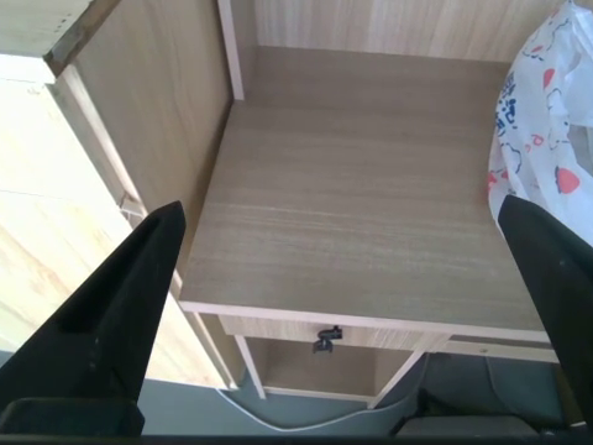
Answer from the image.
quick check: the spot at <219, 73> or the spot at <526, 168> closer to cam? spot at <526, 168>
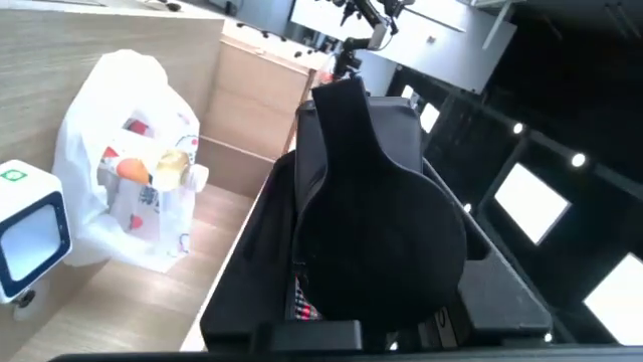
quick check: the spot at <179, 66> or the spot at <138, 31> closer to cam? spot at <138, 31>
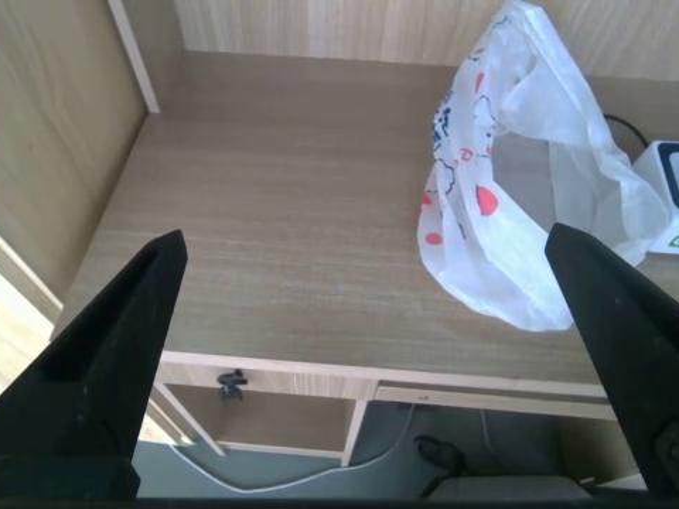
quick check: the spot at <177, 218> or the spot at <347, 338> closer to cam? spot at <347, 338>
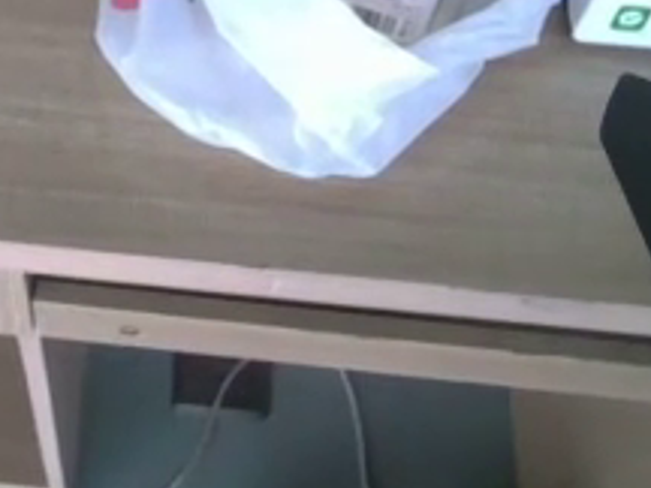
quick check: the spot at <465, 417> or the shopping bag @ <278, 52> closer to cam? shopping bag @ <278, 52>
